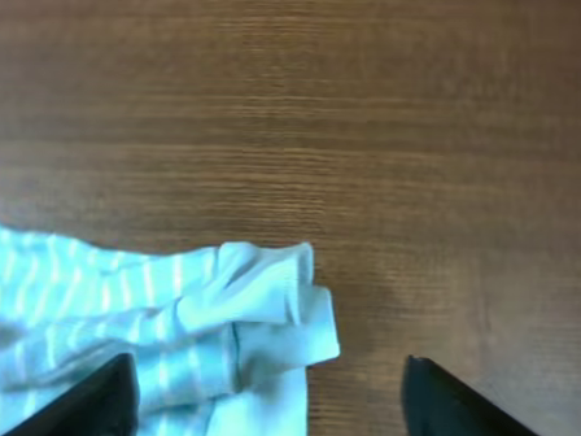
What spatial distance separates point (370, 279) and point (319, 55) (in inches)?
4.13

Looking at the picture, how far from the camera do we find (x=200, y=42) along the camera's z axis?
0.640 ft

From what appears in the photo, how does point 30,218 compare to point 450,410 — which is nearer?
point 450,410

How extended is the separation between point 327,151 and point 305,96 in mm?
28

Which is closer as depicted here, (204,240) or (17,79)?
(204,240)

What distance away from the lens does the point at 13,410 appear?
0.136 meters

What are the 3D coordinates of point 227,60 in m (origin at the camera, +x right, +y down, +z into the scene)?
(-0.029, -0.072, 0.193)

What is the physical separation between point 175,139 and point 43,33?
0.087 meters

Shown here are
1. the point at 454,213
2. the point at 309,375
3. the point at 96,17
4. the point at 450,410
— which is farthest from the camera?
the point at 96,17

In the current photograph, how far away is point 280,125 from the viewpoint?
0.601ft

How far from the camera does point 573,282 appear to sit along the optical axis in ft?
0.544

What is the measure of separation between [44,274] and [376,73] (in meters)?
0.164

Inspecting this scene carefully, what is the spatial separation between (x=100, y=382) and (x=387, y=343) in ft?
0.359

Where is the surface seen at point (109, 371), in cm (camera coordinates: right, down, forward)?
(-3.5, 3.0, 7.9)

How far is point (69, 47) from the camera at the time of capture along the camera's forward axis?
19.3 cm

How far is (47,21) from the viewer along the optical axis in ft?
0.646

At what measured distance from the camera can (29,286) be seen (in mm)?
159

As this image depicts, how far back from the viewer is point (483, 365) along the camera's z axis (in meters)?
0.156

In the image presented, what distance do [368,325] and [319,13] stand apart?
0.145 meters

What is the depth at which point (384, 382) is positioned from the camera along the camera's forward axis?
153 mm

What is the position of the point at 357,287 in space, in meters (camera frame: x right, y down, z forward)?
(0.026, 0.027, 0.163)

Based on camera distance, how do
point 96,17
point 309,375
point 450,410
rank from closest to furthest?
point 450,410, point 309,375, point 96,17
